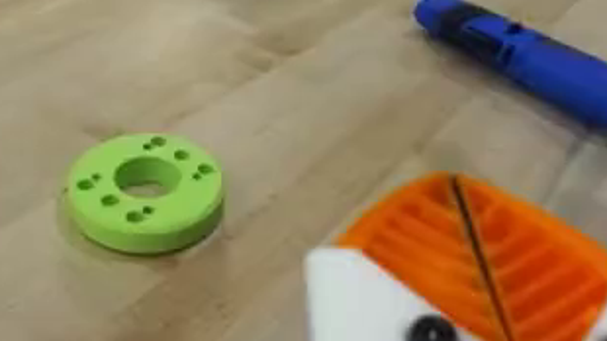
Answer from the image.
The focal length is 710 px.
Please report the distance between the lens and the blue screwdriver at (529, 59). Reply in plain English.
The camera is separated from the blue screwdriver at (529, 59) by 557 millimeters.
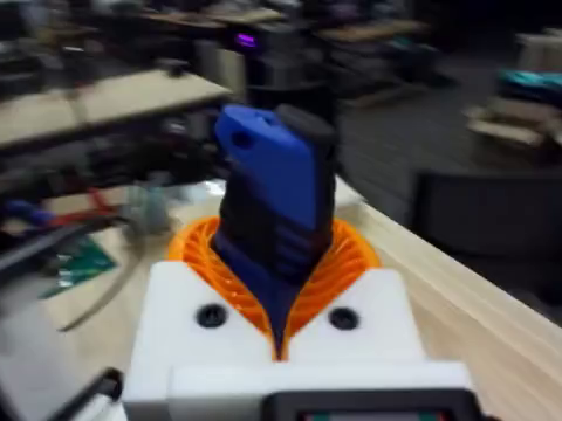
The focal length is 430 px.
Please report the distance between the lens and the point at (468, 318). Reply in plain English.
The camera is separated from the point at (468, 318) by 676 millimeters.
